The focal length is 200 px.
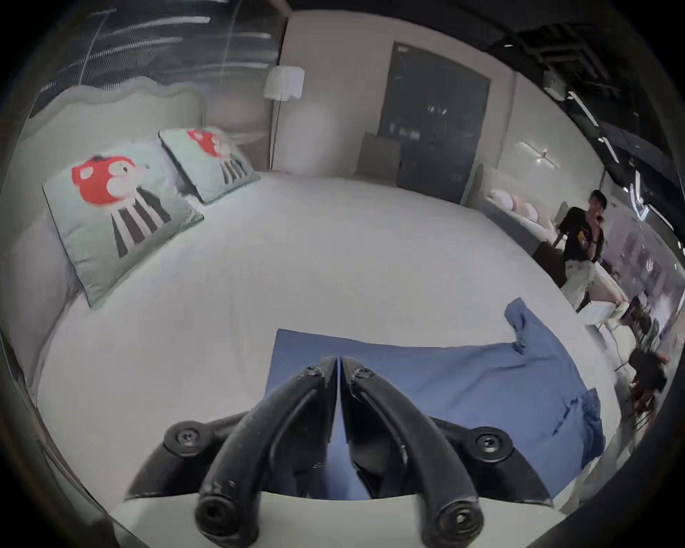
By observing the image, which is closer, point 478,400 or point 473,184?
point 478,400

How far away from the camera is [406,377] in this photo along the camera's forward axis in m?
0.240

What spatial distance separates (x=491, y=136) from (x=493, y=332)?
3.192 metres

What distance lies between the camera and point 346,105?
191.5cm

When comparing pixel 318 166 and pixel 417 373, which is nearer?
pixel 417 373

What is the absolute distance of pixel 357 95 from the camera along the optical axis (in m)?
1.827

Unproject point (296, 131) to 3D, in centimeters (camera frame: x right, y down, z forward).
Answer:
(-58.2, -178.4, 209.0)

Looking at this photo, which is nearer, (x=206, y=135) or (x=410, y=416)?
(x=410, y=416)

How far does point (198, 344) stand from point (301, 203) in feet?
1.893

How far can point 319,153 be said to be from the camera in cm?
227.6

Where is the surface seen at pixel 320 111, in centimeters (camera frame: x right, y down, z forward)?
(-27.7, -198.7, 195.0)

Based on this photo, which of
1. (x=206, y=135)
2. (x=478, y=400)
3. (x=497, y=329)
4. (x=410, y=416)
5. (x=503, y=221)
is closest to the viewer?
(x=410, y=416)

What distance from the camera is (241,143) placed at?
152.5cm

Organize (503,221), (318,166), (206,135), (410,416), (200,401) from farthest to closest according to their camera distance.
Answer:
(318,166) > (503,221) > (206,135) > (200,401) > (410,416)

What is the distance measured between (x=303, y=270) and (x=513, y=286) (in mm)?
604

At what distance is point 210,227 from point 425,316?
573 mm

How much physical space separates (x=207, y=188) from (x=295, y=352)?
70.6 cm

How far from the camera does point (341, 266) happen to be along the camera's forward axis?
0.417 metres

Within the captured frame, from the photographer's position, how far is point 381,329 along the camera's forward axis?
0.304m

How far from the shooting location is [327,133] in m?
2.125

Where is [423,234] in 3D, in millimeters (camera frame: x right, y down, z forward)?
(266, -130, 627)

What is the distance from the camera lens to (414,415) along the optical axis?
58 mm

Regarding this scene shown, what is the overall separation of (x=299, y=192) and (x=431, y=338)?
2.407ft
